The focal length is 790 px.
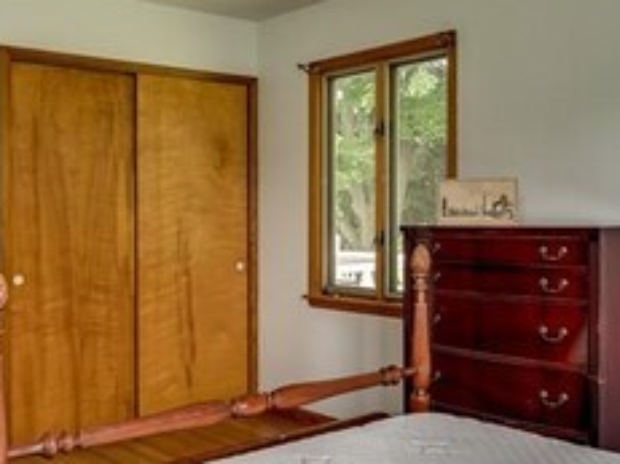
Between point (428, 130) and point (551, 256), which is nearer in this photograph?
point (551, 256)

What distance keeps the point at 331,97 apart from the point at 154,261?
1331mm

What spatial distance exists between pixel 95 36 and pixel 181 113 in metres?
0.62

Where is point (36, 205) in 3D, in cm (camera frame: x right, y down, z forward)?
(-136, -13, 400)

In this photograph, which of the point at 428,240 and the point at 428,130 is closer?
the point at 428,240

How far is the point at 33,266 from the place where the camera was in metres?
3.99

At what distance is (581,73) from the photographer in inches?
125

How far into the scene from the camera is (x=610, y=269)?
2.68 m

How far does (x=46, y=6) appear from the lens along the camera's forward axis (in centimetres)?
402

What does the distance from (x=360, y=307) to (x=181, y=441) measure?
120cm

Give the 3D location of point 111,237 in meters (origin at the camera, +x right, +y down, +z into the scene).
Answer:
(-1.05, 0.03, 4.25)

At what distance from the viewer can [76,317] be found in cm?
414

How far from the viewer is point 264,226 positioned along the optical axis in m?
4.77

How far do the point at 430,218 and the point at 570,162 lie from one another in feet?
2.72

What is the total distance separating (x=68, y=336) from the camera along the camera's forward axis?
411 cm

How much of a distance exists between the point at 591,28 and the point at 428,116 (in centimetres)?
96

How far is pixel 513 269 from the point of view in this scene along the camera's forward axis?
288 cm

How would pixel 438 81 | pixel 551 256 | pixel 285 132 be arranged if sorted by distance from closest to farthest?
pixel 551 256 < pixel 438 81 < pixel 285 132

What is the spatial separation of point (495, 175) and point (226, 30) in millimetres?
2003

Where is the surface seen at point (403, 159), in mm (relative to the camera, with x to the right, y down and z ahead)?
(482, -365, 4014)

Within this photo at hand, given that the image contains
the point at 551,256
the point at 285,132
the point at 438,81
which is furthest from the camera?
the point at 285,132

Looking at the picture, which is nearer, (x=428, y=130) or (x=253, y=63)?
(x=428, y=130)

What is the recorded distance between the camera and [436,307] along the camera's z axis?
3.13 meters
